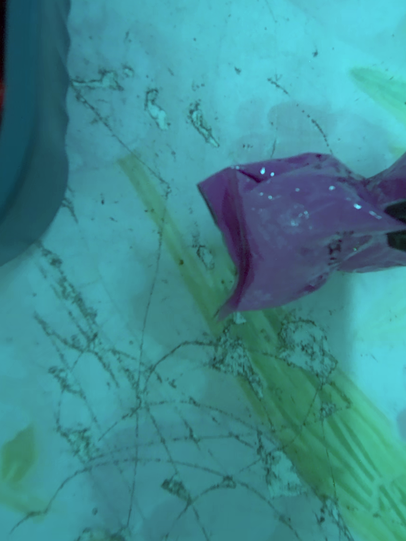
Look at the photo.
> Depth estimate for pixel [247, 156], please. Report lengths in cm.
Pixel [247, 156] sits about 13.5cm away.
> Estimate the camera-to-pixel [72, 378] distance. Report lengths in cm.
Maybe 13.5cm.
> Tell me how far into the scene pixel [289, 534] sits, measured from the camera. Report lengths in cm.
Depth: 14.4cm.
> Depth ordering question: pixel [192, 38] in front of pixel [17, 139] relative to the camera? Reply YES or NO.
NO
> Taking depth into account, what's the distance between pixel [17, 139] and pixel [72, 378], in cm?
Looks like 9.8cm.
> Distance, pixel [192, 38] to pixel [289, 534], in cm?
Around 21.3cm, point to point.
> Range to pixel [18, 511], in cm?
It's roughly 13.6cm from the lens.
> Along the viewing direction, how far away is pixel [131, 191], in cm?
It's about 13.2cm away.
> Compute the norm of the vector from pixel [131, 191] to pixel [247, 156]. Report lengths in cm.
My estimate is 4.9cm.
